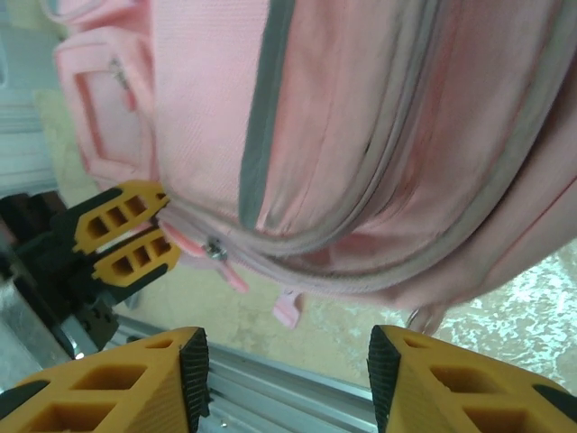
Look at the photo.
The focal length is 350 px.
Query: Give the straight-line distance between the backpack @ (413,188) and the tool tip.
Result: 63 mm
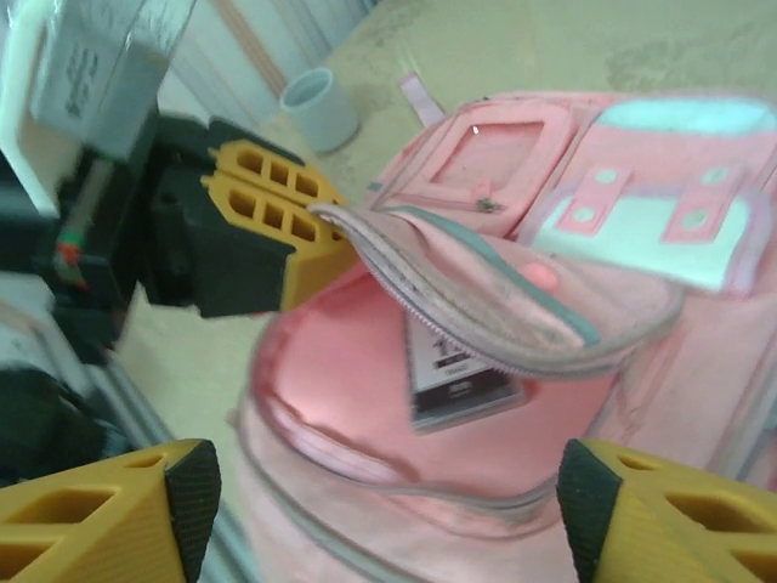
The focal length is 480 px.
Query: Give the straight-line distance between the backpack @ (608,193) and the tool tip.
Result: 259 mm
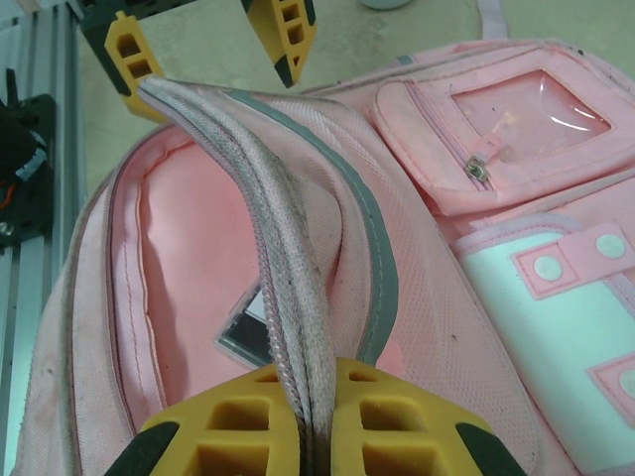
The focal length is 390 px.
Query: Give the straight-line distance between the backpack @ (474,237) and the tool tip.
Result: 147 mm
